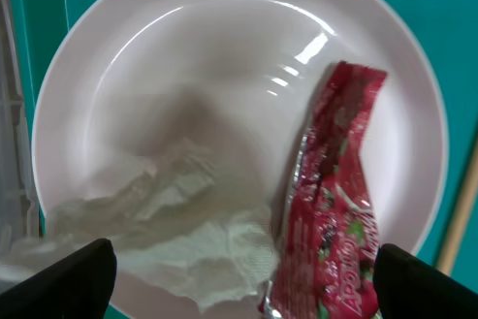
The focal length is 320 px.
my fingertips and the plate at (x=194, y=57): how far apart?

Roughly 9.6 cm

my fingertips and the teal tray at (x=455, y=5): how far apart?

Roughly 15.9 cm

